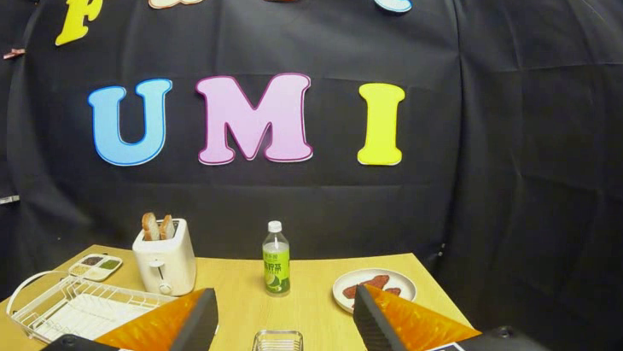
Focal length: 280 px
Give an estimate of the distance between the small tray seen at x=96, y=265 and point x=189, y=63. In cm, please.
77.0
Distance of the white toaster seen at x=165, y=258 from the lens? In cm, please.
52.3
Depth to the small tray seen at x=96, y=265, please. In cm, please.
61.1
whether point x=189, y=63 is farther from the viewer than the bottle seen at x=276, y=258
yes
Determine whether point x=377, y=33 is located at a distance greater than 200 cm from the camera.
no
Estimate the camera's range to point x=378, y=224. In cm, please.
90.9
